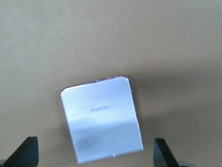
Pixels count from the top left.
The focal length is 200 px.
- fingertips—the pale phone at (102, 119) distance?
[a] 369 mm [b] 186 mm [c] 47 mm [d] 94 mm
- c
